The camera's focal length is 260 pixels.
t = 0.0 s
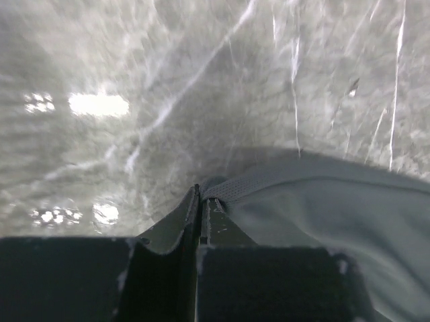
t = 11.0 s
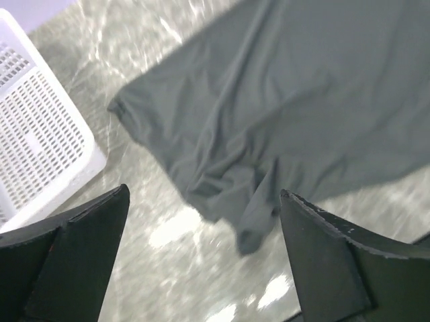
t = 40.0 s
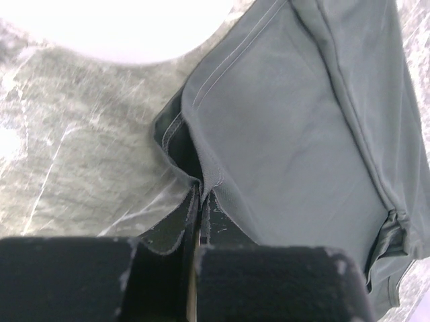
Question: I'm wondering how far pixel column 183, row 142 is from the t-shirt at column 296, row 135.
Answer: 119 mm.

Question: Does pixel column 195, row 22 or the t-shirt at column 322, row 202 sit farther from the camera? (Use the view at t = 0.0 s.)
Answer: The t-shirt at column 322, row 202.

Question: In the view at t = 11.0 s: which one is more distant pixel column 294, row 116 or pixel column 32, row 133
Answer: Pixel column 32, row 133.

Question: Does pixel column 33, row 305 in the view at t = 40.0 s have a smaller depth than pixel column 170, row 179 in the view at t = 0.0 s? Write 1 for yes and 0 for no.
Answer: 1

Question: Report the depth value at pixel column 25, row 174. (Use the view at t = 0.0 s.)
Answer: 175 mm.

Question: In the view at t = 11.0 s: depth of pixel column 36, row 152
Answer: 473 mm.

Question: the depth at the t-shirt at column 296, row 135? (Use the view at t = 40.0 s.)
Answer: 258 mm.

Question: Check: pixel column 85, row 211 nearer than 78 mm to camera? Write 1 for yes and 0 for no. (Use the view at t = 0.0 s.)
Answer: 0

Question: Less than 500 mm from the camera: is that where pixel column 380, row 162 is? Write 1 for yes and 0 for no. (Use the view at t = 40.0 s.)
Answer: 1

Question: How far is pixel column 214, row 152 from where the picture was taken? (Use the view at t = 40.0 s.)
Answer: 219 mm.

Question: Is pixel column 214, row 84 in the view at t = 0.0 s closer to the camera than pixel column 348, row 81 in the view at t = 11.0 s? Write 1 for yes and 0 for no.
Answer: 1

